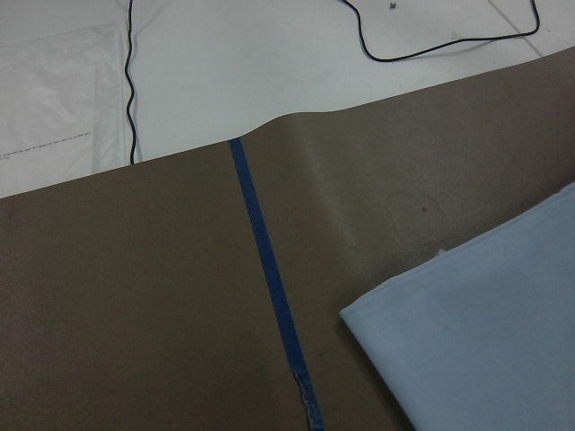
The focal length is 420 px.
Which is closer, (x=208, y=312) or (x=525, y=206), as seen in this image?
(x=208, y=312)

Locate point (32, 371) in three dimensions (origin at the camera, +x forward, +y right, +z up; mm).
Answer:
(270, -166, -100)

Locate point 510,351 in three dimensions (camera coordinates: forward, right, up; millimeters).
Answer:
(252, 134, -81)

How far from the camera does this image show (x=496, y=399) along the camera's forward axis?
0.239 m

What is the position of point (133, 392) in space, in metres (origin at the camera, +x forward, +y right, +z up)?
(0.258, -0.095, -0.108)

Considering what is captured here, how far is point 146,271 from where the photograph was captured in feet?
0.985

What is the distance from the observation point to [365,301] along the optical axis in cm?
27.3

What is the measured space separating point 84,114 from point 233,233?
35.3 centimetres

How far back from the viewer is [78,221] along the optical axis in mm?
328

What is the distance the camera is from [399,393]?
0.244 metres

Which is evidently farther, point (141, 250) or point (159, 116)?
point (159, 116)

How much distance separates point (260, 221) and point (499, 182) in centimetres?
18.4

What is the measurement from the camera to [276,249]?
0.301 m

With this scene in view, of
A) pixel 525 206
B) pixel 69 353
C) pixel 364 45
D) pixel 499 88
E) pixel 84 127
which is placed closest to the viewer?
pixel 69 353

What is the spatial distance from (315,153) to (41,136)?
384 millimetres

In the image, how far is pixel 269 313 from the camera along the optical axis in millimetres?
277

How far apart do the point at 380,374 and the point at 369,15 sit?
1.729 feet

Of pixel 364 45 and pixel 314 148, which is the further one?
pixel 364 45

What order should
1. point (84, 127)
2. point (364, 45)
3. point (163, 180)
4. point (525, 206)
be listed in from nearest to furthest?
point (525, 206) < point (163, 180) < point (84, 127) < point (364, 45)

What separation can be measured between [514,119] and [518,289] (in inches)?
6.02

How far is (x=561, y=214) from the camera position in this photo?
298 millimetres

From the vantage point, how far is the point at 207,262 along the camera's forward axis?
0.300 m

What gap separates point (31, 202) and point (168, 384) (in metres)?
0.196
